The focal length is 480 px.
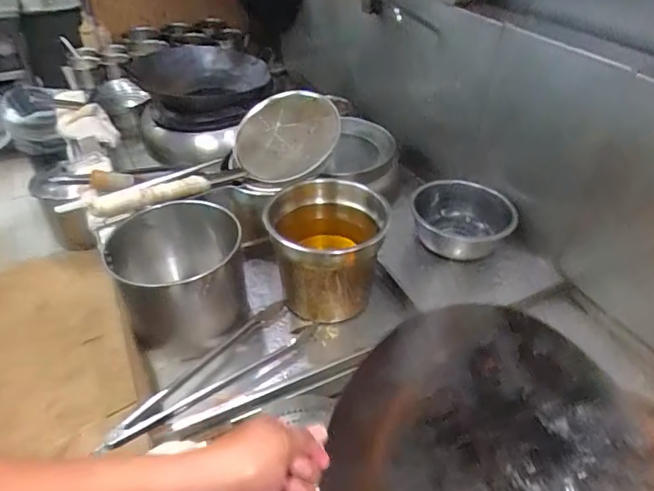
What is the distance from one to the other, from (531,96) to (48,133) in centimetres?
201.3

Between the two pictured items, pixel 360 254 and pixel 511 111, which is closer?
pixel 360 254

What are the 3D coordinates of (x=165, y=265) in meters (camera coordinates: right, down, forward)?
(-0.354, 0.045, 1.063)

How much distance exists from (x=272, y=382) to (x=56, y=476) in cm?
49.6

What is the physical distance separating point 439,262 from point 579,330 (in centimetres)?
32.2

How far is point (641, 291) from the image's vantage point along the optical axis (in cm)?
100.8

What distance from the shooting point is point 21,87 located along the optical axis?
7.805ft

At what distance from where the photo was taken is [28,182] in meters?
2.314

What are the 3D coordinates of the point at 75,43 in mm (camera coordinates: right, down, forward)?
(-1133, -911, 2182)

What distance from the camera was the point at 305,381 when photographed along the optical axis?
2.798ft

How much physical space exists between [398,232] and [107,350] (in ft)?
4.090

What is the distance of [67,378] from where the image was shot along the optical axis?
1.795 meters

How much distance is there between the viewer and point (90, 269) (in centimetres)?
214.6

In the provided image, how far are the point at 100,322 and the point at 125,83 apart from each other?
36.36 inches

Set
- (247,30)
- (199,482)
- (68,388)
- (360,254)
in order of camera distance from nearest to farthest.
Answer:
(199,482), (360,254), (68,388), (247,30)

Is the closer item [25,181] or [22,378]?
[22,378]

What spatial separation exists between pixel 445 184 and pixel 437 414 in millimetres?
702

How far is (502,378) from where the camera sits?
2.136 feet

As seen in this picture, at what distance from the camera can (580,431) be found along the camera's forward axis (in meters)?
0.645

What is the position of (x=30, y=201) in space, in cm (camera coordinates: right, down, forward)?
(-146.2, -21.5, 238.5)

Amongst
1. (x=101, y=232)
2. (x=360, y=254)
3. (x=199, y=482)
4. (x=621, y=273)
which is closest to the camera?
(x=199, y=482)

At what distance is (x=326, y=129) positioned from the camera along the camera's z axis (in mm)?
1229
